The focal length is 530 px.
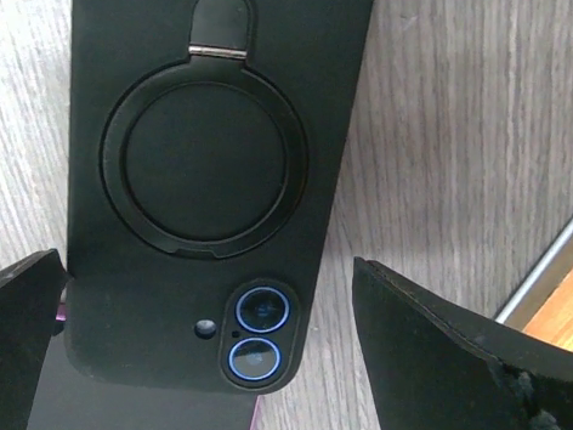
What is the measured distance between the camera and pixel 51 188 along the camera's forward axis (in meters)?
0.16

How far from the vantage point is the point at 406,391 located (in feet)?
0.37

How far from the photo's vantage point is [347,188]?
168 mm

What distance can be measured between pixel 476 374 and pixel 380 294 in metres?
0.04

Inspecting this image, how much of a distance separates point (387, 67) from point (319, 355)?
10.2 centimetres

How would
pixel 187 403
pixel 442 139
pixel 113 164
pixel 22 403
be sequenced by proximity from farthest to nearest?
pixel 187 403, pixel 442 139, pixel 113 164, pixel 22 403

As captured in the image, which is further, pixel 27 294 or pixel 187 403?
pixel 187 403

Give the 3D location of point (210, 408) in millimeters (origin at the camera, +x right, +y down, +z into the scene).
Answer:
(-28, 71, 192)

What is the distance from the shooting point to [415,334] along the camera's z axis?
10.8cm

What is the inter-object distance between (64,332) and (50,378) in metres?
0.03

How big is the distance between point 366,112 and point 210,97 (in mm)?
48

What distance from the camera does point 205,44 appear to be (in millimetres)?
131

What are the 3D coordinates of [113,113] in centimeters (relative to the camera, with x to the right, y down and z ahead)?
(-4.6, -2.7, 13.4)

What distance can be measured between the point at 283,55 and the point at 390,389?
8.5 cm

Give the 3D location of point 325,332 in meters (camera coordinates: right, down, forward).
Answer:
(0.013, 0.041, 0.189)

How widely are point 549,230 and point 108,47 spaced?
0.15 metres

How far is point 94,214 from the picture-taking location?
144mm

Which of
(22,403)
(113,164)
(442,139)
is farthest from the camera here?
(442,139)

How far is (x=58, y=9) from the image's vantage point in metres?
0.14

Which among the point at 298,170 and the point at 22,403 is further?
the point at 298,170

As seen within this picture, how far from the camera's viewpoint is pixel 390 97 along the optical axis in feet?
0.52

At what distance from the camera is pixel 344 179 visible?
16.6cm

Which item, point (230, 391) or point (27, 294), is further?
point (230, 391)
